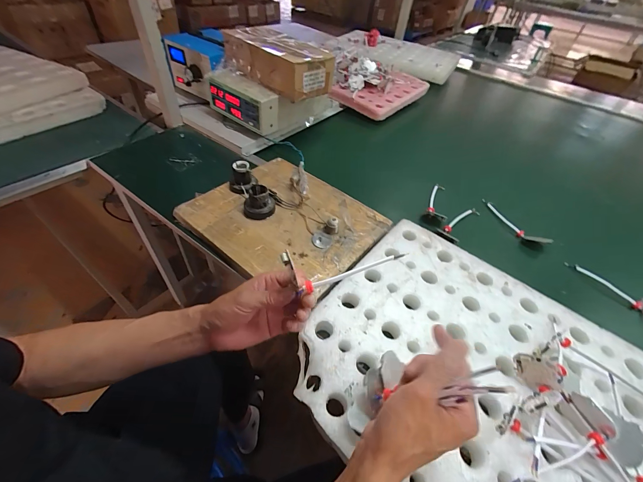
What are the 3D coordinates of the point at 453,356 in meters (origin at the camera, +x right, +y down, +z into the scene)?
(0.118, 0.104, 0.259)

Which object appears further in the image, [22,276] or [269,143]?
[22,276]

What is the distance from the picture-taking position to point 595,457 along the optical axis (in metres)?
0.31

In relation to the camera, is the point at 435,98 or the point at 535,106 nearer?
the point at 435,98

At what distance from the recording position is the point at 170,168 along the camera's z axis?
2.195ft

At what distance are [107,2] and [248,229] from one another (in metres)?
2.02

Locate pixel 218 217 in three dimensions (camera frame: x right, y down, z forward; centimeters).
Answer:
(-19.7, -4.5, 54.9)

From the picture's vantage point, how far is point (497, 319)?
426 mm

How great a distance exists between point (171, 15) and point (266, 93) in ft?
5.67

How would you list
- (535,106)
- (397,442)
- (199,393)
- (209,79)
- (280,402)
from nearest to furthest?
(397,442) < (199,393) < (209,79) < (280,402) < (535,106)

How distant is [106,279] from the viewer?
133.7cm

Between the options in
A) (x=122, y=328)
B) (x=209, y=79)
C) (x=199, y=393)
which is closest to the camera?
(x=122, y=328)

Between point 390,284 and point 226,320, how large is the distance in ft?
0.83

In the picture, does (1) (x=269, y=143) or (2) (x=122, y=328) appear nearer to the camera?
(2) (x=122, y=328)

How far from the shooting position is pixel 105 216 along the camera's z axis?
1420mm

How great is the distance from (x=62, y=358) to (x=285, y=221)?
0.37 metres

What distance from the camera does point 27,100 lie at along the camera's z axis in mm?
718

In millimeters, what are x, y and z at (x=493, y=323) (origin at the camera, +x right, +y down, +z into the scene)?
(251, 121, 421)

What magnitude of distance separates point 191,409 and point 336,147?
0.78 m

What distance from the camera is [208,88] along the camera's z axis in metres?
0.81

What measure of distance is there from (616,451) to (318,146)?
2.843 ft

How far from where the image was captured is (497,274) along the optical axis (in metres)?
0.48

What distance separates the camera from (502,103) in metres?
1.51
